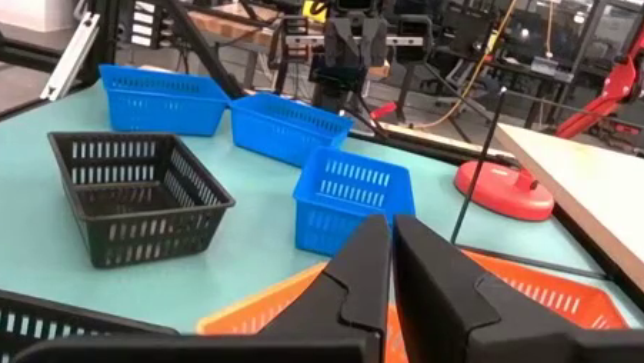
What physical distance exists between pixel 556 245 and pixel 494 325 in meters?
0.585

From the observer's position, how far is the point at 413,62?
60.7cm

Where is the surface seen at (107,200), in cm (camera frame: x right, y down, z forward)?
(-19.4, 1.7, 44.2)

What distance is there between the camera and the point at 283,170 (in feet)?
1.942

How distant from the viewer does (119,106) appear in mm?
573

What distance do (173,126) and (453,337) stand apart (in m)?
0.589

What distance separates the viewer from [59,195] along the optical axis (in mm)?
436

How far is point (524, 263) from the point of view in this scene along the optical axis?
1.687 ft

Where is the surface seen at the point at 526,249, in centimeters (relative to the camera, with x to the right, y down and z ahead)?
(24.3, 8.0, 54.4)

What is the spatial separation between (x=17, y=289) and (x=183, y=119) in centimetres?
32.4

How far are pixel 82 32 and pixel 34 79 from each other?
0.416ft

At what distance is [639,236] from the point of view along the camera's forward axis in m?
0.259

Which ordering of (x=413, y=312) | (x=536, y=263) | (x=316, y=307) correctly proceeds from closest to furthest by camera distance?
(x=316, y=307)
(x=413, y=312)
(x=536, y=263)

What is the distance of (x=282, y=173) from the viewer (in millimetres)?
586

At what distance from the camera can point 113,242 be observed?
1.142ft

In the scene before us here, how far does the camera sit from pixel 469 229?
21.99 inches

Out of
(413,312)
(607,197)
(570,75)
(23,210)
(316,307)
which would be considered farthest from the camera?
(570,75)

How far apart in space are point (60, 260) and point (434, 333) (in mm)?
352

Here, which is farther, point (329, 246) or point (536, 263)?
point (536, 263)

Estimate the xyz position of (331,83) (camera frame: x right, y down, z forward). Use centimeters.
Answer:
(1.7, -15.6, 74.5)

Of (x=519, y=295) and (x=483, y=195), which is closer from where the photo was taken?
(x=519, y=295)

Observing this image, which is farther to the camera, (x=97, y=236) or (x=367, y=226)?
(x=97, y=236)

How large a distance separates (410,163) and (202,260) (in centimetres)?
41.0
